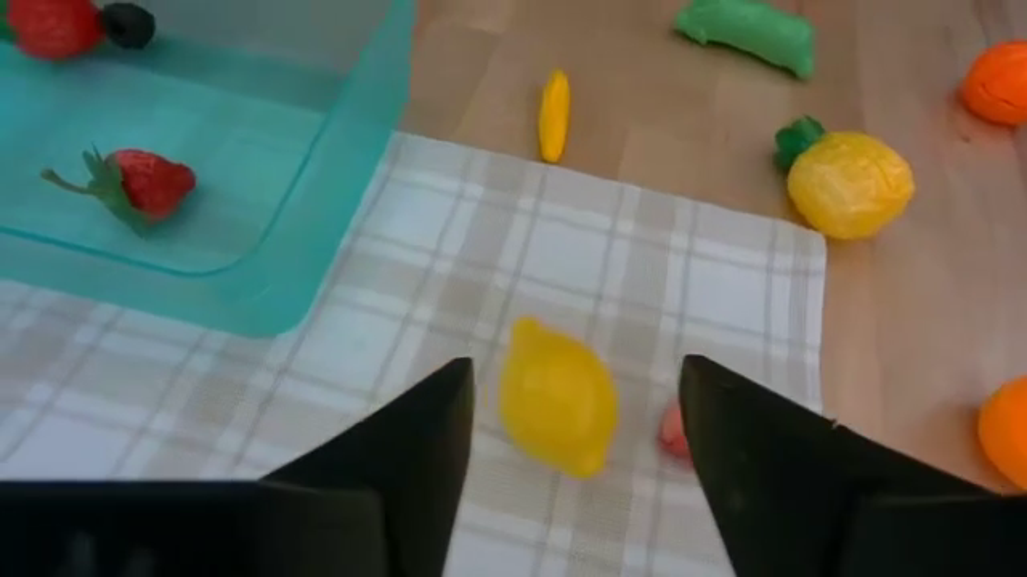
Operator: For grasp planning: is the width of the lemon at pixel (557,395) more than 110 mm?
Robot: Nope
Operator: relative to the lemon at pixel (557,395), is the strawberry at pixel (140,185) left or right in the picture?
Robot: left
Operator: Is the lemon at pixel (557,395) supposed to come closer to the camera or go farther from the camera to get to the teal tupperware at pixel (259,95)?
Robot: farther
Operator: For a robot that picked up the lemon at pixel (557,395), which way would it carry it to reach the teal tupperware at pixel (259,95), left or right in the frame?
Robot: left
Operator: In the picture, does the path from the lemon at pixel (557,395) to the teal tupperware at pixel (259,95) go down or up?
Robot: up
Operator: If the robot picked up the strawberry at pixel (140,185), which way would it have to carry it in the image to reach the lemon at pixel (557,395), down or up?
Robot: down
